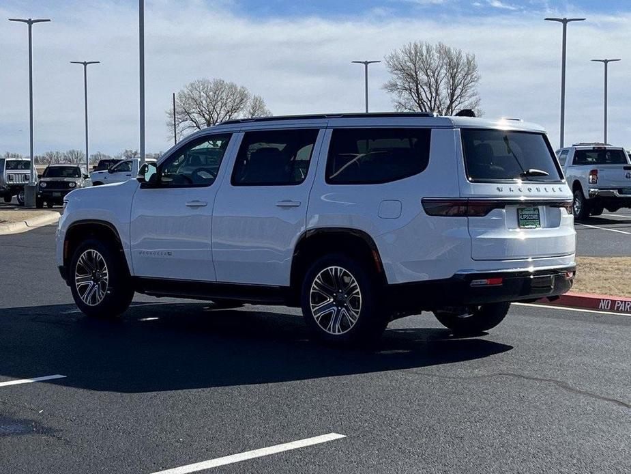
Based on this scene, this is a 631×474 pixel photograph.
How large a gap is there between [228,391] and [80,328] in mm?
3375

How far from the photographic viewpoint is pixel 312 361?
811cm

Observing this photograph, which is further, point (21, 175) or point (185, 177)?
point (21, 175)

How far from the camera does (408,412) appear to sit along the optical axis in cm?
634

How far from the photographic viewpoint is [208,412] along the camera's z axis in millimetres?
6355

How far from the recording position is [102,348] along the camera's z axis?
873 centimetres

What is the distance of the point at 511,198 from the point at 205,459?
3995mm

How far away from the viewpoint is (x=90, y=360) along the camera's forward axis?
322 inches

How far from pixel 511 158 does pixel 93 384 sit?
13.0ft

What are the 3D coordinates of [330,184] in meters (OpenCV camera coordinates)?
(0.13, -0.46, 8.77)

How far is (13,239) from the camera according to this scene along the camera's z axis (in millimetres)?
22984

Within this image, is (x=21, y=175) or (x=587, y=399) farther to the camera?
(x=21, y=175)

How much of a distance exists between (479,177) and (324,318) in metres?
1.82

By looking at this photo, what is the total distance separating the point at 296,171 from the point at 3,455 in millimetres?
4322

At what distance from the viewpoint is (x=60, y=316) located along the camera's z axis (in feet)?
35.0

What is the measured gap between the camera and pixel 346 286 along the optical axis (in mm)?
8680

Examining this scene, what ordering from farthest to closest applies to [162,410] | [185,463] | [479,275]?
[479,275], [162,410], [185,463]

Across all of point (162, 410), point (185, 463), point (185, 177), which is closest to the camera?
point (185, 463)

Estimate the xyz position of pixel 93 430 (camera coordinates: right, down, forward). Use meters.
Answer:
(-1.31, 1.14, 5.93)

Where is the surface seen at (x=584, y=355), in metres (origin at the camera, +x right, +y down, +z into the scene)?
(2.24, 0.98, 8.37)

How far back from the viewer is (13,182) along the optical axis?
4484 centimetres

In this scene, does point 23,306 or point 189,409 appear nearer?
point 189,409

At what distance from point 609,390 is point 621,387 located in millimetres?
144
